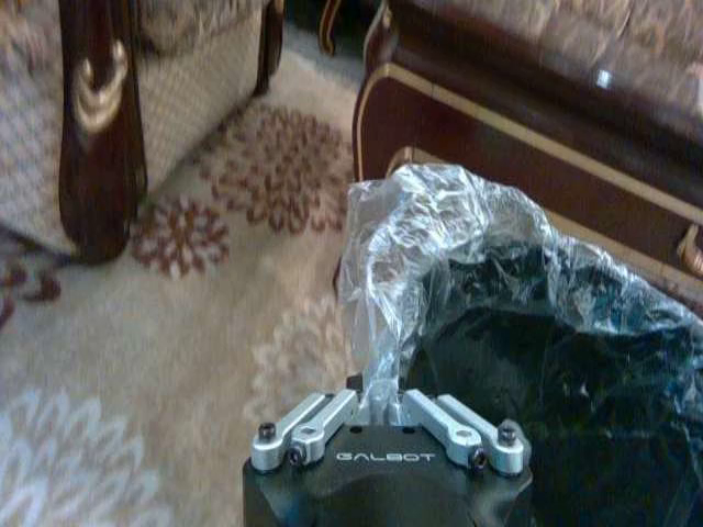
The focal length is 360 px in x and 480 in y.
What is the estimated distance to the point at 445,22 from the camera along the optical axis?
1.753 ft

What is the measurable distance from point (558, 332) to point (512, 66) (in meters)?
0.441

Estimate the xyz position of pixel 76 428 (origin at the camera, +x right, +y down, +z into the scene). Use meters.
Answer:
(-0.422, 0.186, 0.529)

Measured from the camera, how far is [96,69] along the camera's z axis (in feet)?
1.791

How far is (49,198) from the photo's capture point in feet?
1.878

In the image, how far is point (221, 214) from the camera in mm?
890

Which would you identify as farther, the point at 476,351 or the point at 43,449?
the point at 43,449

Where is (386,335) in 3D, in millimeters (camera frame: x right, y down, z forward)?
(13, 24, 161)

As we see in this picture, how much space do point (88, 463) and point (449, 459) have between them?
23.12 inches

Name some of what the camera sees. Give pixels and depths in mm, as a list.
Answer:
- trash bin (549, 361): 219 mm

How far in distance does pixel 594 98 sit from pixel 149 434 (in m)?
0.796

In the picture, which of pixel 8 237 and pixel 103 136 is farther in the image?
pixel 8 237

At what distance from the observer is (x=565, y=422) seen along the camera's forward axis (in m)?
0.219

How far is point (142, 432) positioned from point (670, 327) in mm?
648

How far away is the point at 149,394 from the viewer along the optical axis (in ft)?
1.932

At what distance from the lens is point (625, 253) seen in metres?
0.660

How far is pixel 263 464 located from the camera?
13.1 centimetres

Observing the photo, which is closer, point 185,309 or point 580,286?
point 580,286
